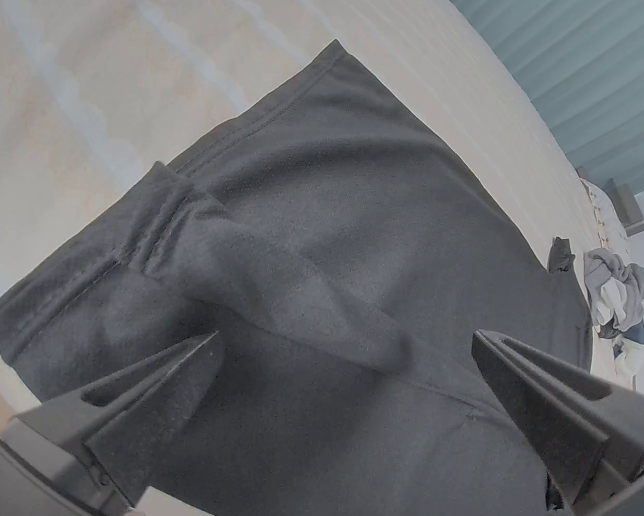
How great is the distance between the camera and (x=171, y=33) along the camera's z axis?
0.12m

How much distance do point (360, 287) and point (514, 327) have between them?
0.19 metres

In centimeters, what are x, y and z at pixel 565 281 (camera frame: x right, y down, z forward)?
(38.9, 5.6, 34.3)

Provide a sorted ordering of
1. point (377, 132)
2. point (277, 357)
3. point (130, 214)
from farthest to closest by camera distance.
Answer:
point (377, 132), point (277, 357), point (130, 214)

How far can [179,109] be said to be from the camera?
123mm

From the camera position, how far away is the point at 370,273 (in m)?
0.15

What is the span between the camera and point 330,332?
12.8cm

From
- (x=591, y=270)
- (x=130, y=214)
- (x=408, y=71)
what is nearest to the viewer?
(x=130, y=214)

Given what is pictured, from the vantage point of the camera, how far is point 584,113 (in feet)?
3.14

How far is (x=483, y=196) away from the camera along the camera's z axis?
0.24 metres

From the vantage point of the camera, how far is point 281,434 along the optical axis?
0.11 meters

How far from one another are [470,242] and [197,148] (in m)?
0.21

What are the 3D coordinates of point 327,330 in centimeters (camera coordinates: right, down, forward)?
(0.2, 3.4, 12.7)

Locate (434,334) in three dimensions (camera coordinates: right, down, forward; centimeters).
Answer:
(6.9, 4.9, 16.1)

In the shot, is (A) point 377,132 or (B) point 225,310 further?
(A) point 377,132

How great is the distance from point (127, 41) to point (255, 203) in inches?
5.17

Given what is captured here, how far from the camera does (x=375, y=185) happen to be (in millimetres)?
165

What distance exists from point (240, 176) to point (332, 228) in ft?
0.17

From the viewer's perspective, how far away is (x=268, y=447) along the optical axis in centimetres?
10.3

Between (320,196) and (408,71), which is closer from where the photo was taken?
(320,196)

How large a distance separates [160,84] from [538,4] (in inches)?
66.71

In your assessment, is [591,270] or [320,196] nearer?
[320,196]

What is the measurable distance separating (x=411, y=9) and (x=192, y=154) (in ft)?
1.82
